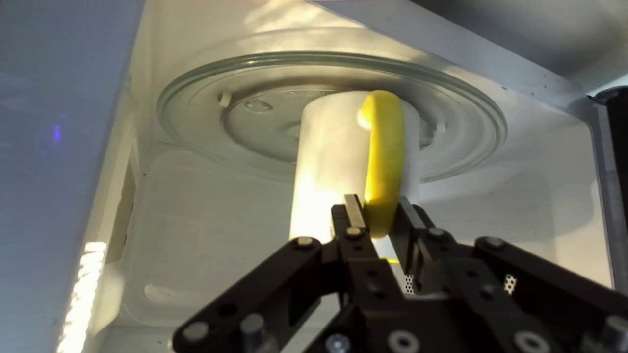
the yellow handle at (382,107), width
0.6 in
